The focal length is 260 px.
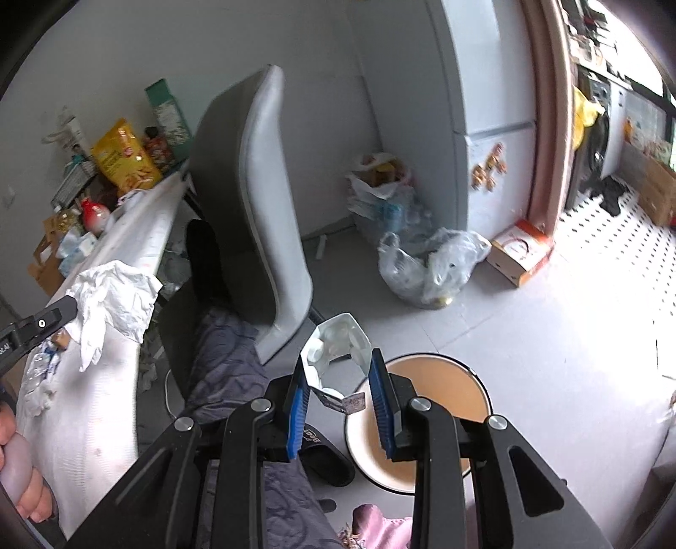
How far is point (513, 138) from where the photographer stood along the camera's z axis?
62.0 cm

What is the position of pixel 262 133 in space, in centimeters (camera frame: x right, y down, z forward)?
(-11.0, -22.7, 31.5)

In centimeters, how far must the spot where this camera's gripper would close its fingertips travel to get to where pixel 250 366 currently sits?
33.6

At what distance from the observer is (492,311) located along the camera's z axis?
0.843 metres

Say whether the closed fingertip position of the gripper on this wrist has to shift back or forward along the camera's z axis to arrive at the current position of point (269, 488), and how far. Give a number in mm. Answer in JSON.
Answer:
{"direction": "forward", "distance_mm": 96}

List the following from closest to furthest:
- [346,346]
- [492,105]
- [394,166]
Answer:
[346,346]
[492,105]
[394,166]

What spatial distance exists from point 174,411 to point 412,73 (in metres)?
1.610

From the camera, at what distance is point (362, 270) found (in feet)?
3.728

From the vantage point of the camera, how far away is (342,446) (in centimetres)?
71.8

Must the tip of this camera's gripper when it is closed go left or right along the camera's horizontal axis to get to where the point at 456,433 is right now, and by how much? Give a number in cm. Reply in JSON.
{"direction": "right", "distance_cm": 3.6}

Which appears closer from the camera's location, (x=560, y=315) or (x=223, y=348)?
(x=223, y=348)

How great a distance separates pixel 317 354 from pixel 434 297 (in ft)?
2.776

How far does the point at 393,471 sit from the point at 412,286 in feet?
2.029

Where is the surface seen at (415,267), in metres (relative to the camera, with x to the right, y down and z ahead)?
(0.261, -0.074, 0.853)

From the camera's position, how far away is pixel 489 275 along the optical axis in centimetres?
93.8

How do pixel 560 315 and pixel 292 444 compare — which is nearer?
pixel 292 444

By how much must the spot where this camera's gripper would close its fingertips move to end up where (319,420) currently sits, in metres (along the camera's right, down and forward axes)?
(-0.063, 0.396, 0.655)

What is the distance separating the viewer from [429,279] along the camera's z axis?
824 millimetres

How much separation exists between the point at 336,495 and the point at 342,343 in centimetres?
77.0

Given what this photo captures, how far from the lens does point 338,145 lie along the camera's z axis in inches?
39.76

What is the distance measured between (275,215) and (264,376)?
28.5cm

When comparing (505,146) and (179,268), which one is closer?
(505,146)

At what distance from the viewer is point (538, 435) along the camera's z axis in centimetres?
52.4

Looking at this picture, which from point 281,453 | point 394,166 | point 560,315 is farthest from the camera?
point 394,166

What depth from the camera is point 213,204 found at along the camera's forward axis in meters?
0.635

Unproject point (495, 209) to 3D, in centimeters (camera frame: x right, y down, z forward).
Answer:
(59.1, -30.1, 81.3)

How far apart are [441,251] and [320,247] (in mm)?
653
